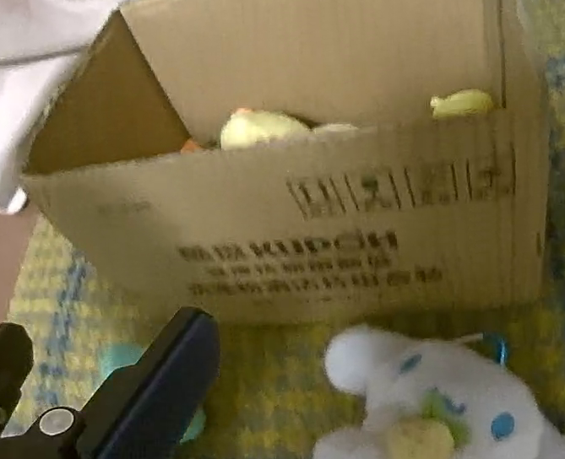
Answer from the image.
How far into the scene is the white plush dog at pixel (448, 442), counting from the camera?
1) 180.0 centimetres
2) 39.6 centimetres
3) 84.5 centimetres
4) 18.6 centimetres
4
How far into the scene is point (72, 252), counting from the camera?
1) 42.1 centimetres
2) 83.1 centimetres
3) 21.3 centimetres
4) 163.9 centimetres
1
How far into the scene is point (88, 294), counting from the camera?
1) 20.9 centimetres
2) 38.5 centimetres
2
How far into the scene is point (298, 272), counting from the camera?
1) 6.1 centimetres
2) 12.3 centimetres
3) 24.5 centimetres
3
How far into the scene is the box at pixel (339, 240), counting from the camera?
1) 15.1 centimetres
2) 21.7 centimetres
2
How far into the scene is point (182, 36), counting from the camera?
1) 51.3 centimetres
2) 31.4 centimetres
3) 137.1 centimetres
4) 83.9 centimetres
2
